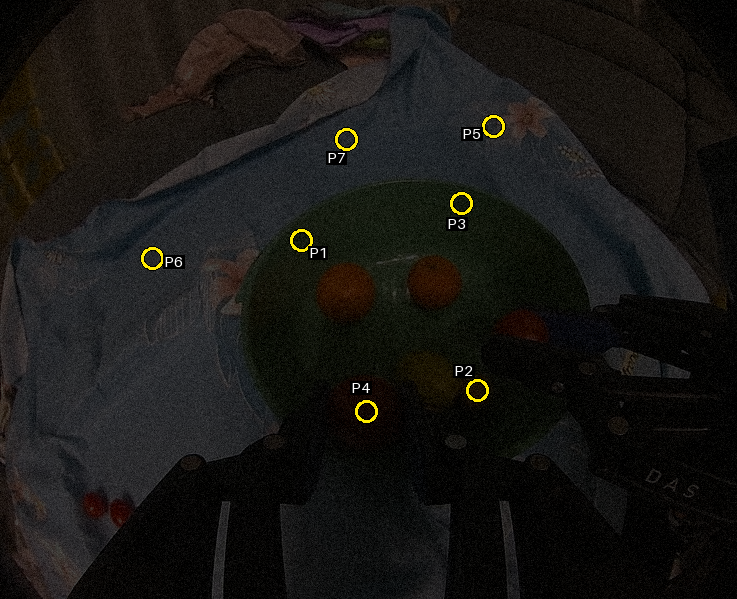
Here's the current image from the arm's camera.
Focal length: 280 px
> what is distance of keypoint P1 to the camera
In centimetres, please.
about 19.7 centimetres
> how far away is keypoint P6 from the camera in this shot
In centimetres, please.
about 31.7 centimetres
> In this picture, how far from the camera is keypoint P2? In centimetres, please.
about 16.4 centimetres
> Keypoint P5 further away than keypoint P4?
yep
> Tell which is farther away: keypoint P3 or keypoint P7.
keypoint P7
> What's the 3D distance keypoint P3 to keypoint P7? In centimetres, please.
about 27.6 centimetres
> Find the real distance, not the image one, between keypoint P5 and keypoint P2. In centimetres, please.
about 51.5 centimetres
